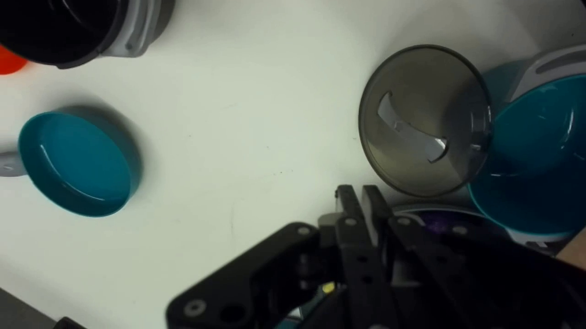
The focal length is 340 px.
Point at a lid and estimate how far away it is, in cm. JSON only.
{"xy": [424, 114], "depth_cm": 21.4}
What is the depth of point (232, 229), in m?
0.380
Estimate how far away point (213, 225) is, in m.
0.382
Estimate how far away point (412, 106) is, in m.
0.214
